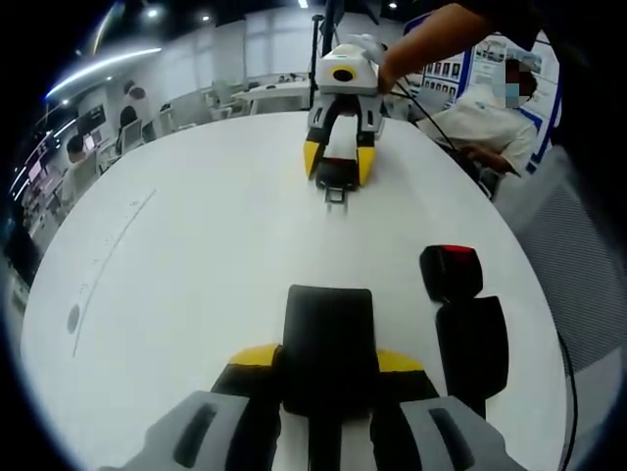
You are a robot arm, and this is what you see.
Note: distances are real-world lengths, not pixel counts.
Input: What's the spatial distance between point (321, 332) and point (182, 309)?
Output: roughly 11.7 centimetres
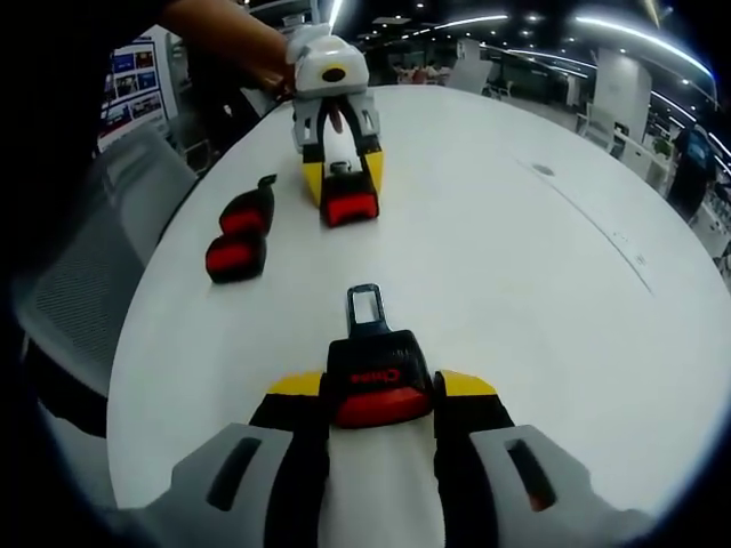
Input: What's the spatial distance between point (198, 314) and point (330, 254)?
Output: roughly 12.9 centimetres
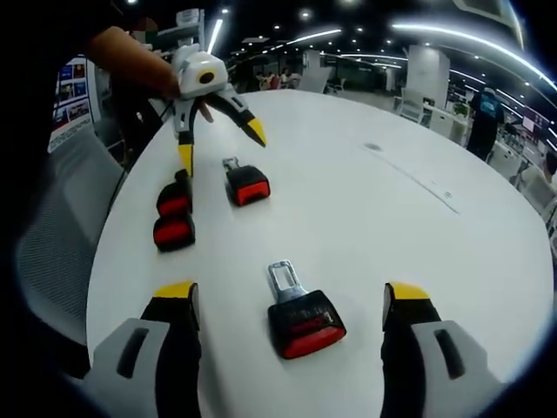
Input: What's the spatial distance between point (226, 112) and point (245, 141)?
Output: roughly 17.5 centimetres
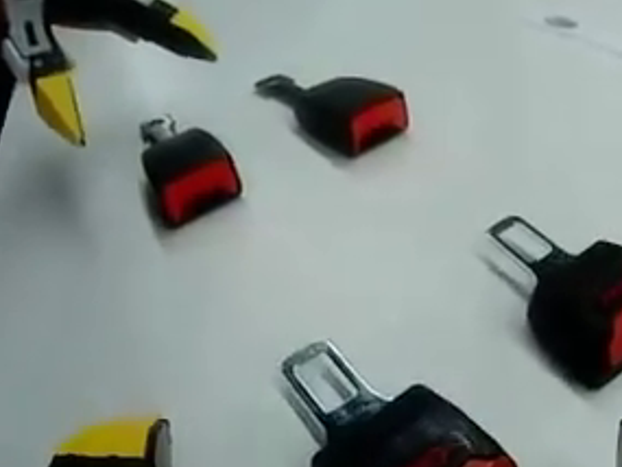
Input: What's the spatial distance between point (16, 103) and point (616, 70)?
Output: roughly 73.4 centimetres
